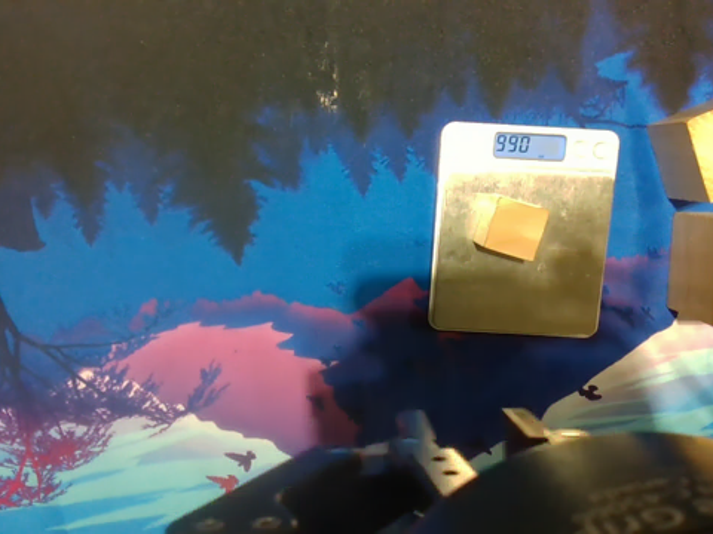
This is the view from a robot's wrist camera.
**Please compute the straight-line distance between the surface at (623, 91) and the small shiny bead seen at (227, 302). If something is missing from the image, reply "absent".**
absent

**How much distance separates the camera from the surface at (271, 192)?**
0.412 m

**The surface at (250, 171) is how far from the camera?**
0.410 m

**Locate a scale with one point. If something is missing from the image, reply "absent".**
(520, 304)

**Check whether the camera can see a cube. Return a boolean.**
true

